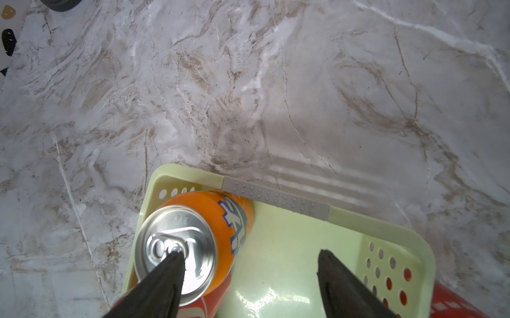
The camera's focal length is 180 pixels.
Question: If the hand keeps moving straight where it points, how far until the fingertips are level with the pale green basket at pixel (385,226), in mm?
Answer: Around 23 mm.

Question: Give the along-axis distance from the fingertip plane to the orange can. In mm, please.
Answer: Around 15 mm.

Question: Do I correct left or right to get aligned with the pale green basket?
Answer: Right.

